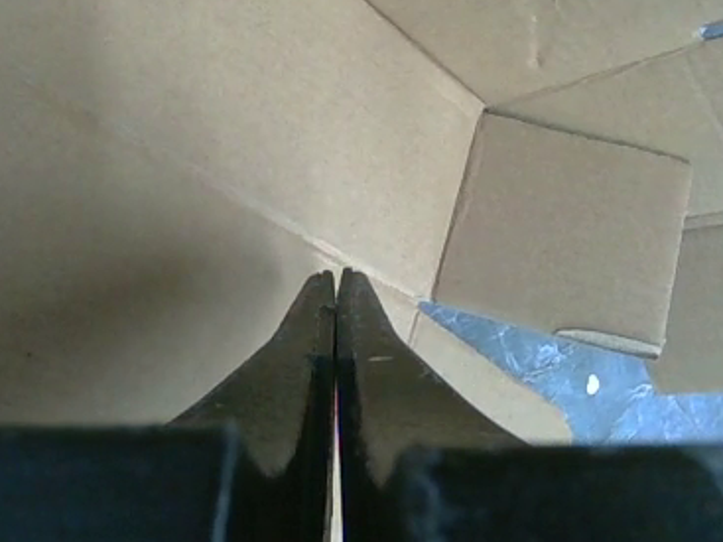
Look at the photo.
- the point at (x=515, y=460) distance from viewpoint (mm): 34
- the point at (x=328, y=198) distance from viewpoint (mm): 175
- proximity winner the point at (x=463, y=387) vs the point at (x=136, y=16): point at (x=136, y=16)
